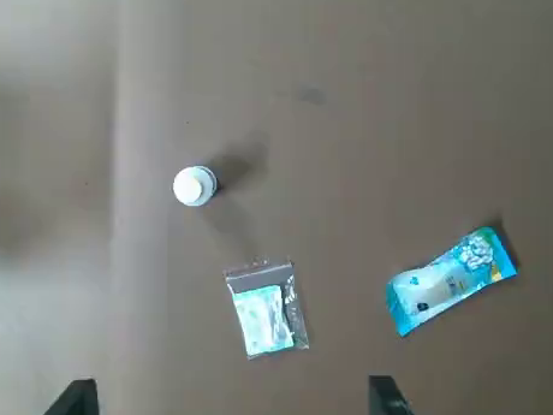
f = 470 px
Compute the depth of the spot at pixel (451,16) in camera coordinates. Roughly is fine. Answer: 23 inches
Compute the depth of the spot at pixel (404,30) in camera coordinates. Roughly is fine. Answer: 23 inches
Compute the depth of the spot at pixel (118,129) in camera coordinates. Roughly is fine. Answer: 23 inches
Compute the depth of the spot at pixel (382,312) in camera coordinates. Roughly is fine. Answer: 25 inches
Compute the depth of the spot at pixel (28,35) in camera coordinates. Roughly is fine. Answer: 23 inches
